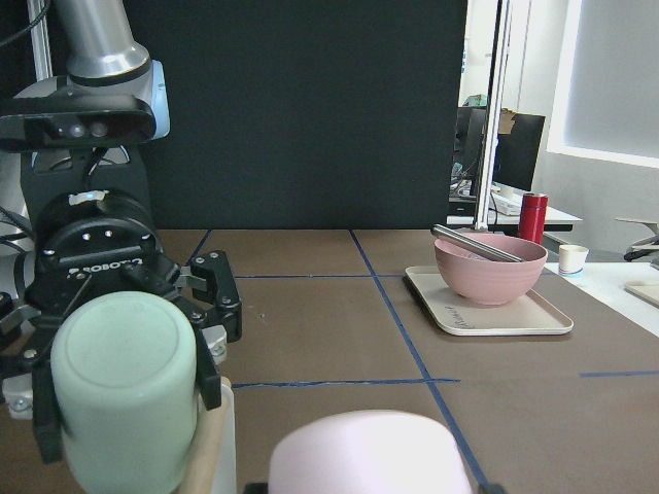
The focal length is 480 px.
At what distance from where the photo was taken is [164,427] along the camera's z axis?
0.660 feet

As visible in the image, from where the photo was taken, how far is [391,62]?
1.26 meters

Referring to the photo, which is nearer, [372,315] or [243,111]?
[372,315]

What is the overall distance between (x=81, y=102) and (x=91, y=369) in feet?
0.52

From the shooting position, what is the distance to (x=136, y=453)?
0.652 feet

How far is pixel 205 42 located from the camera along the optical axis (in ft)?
3.96

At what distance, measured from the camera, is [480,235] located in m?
0.93

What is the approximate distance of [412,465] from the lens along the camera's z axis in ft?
0.39

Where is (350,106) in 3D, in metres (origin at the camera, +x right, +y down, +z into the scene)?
(0.053, -0.374, 1.280)

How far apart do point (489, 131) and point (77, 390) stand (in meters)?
1.28

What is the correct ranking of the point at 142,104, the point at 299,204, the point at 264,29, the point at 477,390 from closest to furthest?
the point at 142,104, the point at 477,390, the point at 264,29, the point at 299,204

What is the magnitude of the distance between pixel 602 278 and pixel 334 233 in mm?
748

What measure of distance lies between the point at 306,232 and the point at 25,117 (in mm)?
1093

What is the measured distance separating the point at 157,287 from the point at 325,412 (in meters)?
0.34

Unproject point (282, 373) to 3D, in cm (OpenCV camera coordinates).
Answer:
(-6.3, 16.8, 62.5)

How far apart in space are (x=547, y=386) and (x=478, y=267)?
0.769ft

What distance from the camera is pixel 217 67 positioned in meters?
1.23

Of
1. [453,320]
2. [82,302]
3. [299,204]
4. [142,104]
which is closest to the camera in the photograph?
[82,302]

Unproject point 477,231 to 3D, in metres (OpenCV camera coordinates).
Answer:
(0.422, -0.042, 1.371)

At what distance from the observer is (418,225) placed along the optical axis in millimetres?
1394

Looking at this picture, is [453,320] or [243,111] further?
[243,111]

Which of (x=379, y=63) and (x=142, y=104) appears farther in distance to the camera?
(x=379, y=63)

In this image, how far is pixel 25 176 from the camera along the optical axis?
292mm
